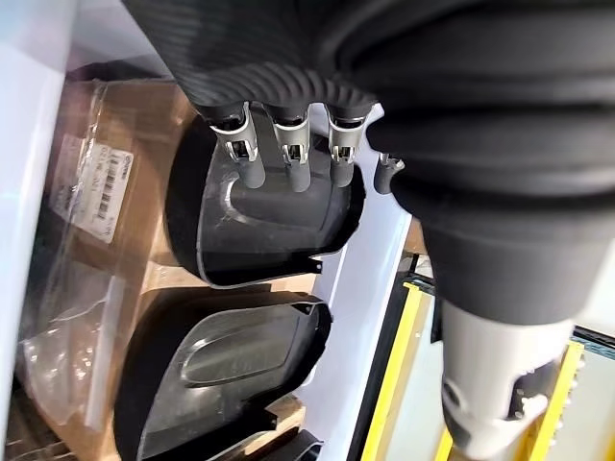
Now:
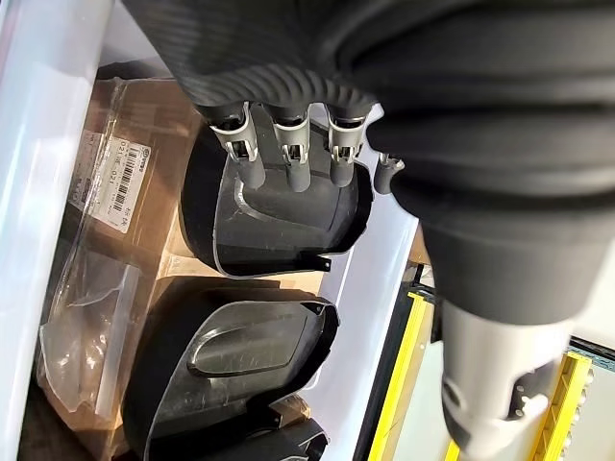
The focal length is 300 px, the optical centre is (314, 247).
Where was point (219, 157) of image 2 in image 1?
[202, 166]
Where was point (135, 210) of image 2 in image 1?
[119, 219]
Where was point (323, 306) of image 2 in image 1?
[312, 306]
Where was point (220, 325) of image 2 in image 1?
[208, 334]
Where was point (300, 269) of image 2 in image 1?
[290, 273]
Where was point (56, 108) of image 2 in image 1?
[16, 134]
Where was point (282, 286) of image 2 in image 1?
[273, 289]
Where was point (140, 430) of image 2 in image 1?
[131, 444]
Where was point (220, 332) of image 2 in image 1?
[209, 341]
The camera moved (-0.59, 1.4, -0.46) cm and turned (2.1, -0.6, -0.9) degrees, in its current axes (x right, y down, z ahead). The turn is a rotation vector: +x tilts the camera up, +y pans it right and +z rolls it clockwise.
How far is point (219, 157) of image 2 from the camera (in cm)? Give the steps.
Same point in image 1: (202, 166)
Lens distortion: small
With the camera's turn undone = (202, 166) rotated by (-2.1, 0.6, 0.9) degrees = (208, 176)
Shift in y = 176 - 157 = 19 px
Pixels from centre = 176 - 247 = -71 px
Depth = (focal length × move down - pixels from centre × move ahead) / shift = (300 × 1.4 - (-71) × (-0.46)) / 19 = (420 - 32.66) / 19 = 387.34 / 19 = 20.4 cm
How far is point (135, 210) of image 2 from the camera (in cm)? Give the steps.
Same point in image 1: (119, 219)
Lens distortion: small
With the camera's turn undone = (119, 219) rotated by (-2.1, 0.6, 0.9) degrees = (124, 227)
Shift in y = 227 - 210 = 17 px
Pixels from centre = 227 - 247 = -20 px
Depth = (focal length × move down - pixels from centre × move ahead) / shift = (300 × 1.4 - (-20) × (-0.46)) / 17 = (420 - 9.2) / 17 = 410.8 / 17 = 24.2 cm
